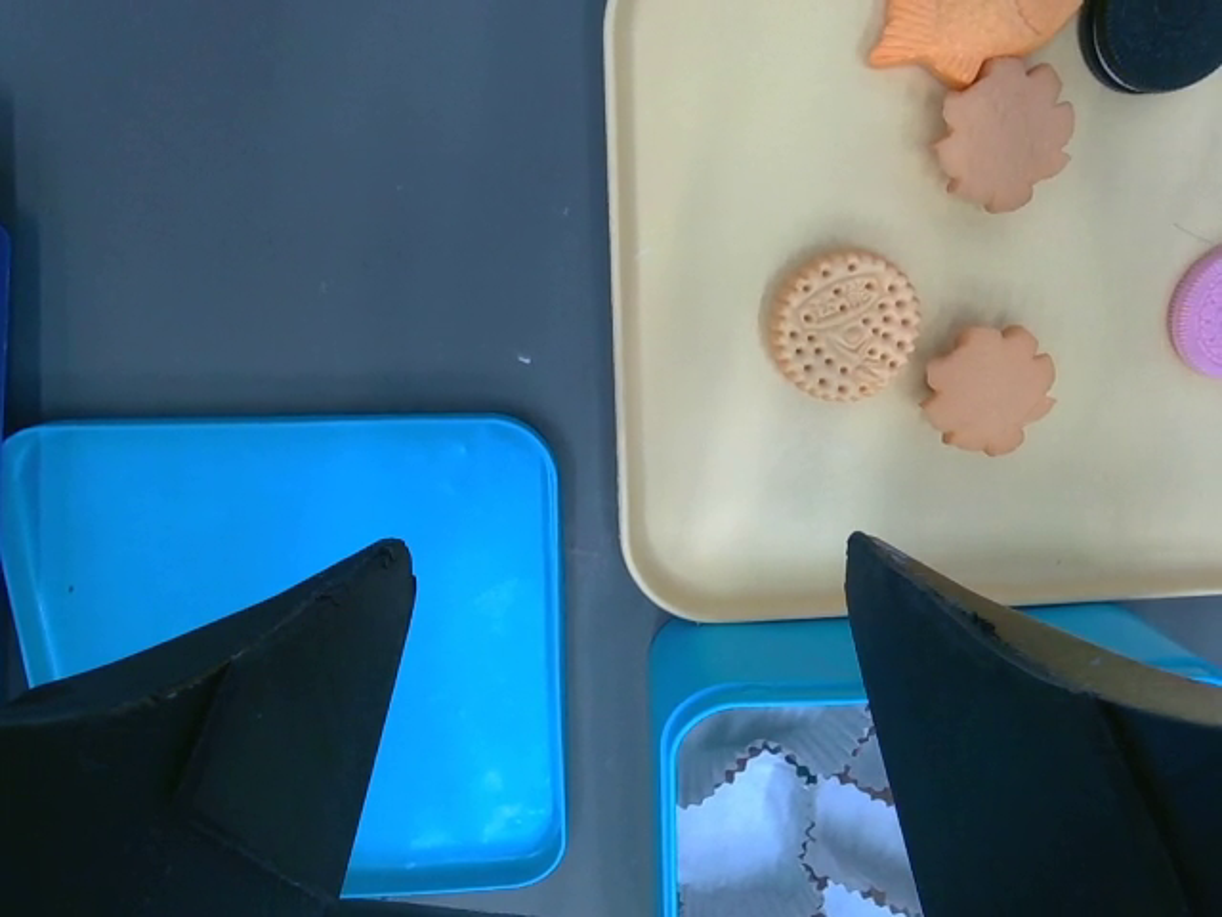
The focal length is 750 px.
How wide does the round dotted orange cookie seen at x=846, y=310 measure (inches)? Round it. 2
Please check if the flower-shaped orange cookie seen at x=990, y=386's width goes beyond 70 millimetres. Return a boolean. false
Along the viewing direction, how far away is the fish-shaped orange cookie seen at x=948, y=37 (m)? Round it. 0.22
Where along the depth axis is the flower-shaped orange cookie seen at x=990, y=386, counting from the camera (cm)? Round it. 24
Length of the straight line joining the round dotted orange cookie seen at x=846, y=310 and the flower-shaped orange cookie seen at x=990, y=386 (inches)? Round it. 2
